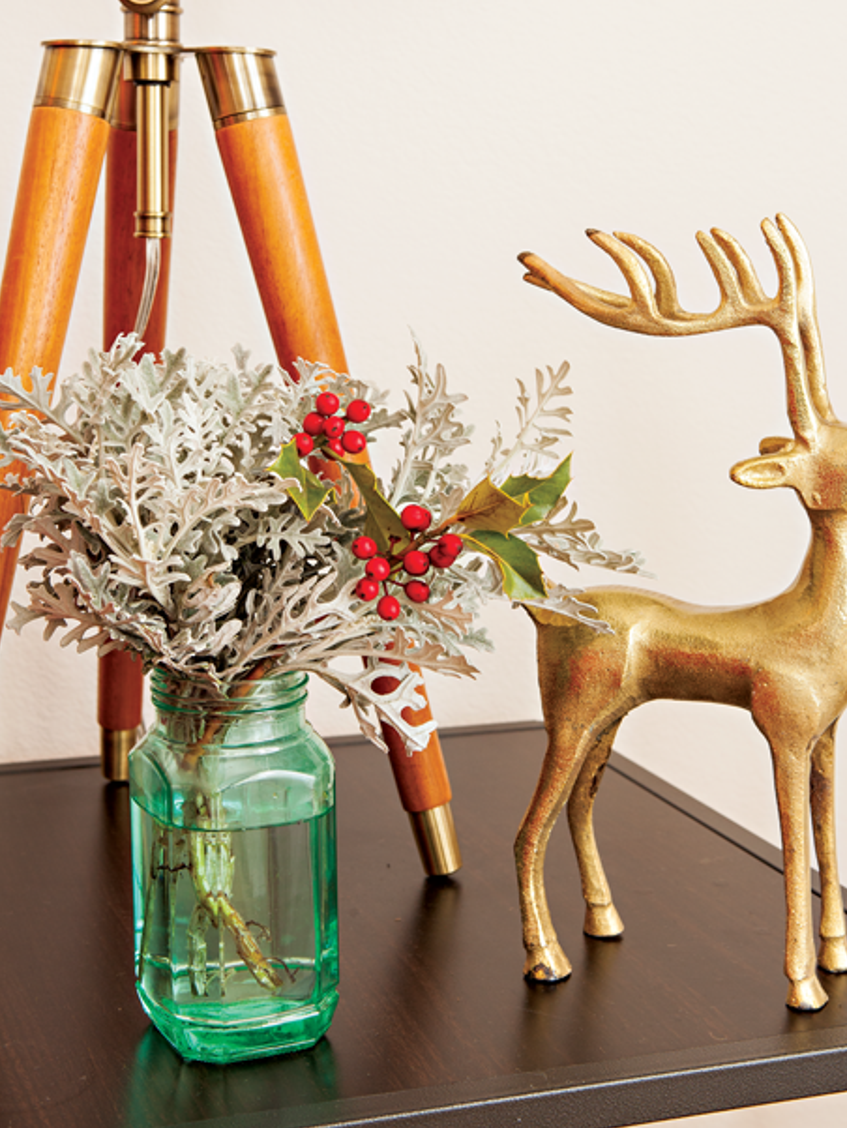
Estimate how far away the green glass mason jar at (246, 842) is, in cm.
61.5
